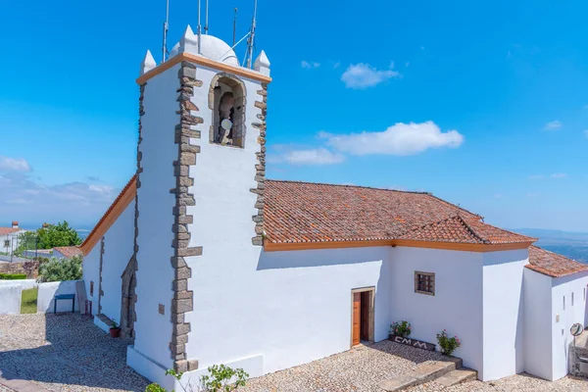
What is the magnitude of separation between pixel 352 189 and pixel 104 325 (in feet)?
38.8

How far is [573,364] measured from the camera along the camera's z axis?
1335 cm

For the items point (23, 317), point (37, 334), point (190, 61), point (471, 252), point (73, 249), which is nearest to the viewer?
point (190, 61)

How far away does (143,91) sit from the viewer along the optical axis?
1123 centimetres

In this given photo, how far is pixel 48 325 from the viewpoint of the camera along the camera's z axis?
15.4 metres

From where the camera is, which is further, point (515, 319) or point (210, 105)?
point (515, 319)

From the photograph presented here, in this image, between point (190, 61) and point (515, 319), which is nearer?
point (190, 61)

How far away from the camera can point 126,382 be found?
9844mm

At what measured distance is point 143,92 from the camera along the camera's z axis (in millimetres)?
11234

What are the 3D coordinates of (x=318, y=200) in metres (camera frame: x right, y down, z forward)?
(0.99, 0.17, 15.73)

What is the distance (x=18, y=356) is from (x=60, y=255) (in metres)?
19.0

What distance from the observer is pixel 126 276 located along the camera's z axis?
13.9 metres

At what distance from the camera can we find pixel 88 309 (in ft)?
58.3

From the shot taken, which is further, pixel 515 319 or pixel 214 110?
pixel 515 319

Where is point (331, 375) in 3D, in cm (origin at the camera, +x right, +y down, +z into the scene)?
(101, 479, 1059)

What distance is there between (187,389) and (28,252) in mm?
40493

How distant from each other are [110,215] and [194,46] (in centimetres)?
918

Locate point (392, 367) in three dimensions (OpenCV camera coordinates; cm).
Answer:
(278, 485, 1120)

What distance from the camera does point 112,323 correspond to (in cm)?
1470

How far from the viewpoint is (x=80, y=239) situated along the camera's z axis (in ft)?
148

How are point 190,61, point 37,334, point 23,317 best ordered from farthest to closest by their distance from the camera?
point 23,317 → point 37,334 → point 190,61

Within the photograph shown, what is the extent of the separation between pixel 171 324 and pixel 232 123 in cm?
536

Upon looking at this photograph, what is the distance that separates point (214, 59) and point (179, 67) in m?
1.15
